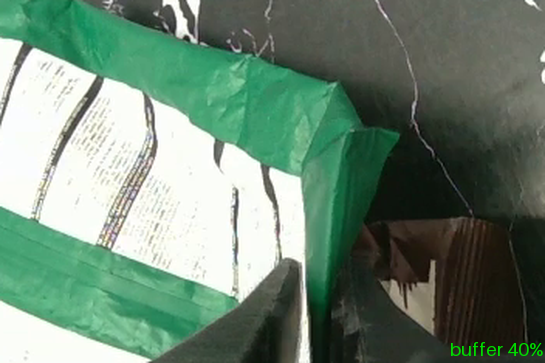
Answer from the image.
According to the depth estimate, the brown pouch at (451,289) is 7 inches from the camera.
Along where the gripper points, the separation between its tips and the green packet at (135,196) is 2 inches.
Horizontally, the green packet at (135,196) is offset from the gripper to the left.
